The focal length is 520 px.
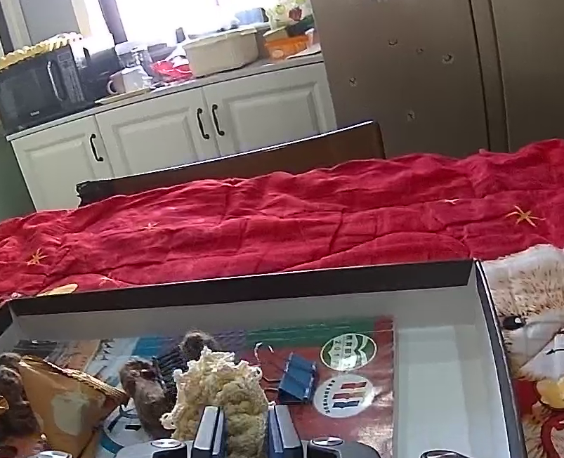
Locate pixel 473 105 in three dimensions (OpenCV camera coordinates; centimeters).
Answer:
(48.1, -31.9, 123.4)

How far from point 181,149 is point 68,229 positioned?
1.30 m

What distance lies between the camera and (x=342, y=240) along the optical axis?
0.40 meters

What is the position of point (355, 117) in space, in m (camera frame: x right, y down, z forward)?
(0.188, -0.287, 1.319)

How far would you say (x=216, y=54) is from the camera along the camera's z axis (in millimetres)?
1768

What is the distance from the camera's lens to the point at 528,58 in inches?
45.44

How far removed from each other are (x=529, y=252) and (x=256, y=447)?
253 mm

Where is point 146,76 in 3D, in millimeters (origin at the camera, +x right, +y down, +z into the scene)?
(-495, -581, 1861)

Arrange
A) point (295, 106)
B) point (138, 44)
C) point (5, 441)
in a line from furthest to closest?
point (138, 44)
point (295, 106)
point (5, 441)

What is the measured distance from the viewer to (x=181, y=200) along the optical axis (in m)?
0.55

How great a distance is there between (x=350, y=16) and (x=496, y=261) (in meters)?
1.05

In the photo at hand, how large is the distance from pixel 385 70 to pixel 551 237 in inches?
39.83

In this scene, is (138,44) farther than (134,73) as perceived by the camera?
Yes

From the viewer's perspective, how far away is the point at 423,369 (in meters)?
0.24

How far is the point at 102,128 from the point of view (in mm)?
1853

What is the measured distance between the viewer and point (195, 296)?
30.5 centimetres

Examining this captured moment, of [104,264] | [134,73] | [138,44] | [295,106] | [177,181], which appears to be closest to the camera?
[104,264]

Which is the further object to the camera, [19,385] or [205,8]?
[205,8]

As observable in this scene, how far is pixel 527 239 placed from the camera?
0.33 metres

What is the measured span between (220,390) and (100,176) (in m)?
1.94

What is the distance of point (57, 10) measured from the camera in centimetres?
206.3

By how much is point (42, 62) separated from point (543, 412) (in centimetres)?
202.9

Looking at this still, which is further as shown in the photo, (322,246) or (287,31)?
(287,31)
